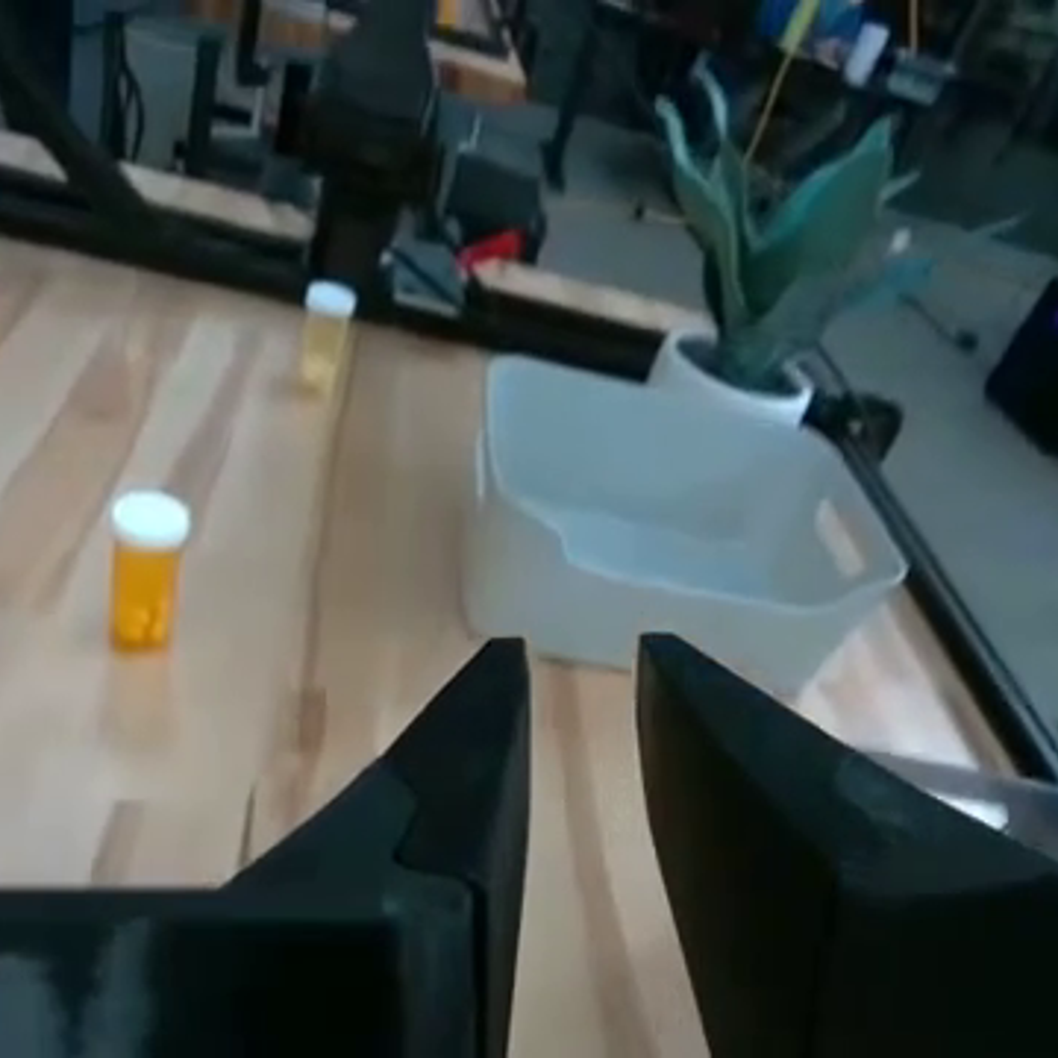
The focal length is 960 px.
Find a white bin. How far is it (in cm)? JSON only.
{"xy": [674, 515], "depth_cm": 54.1}
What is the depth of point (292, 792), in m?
0.34
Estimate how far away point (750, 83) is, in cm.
360.4
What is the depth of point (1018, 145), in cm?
397.5
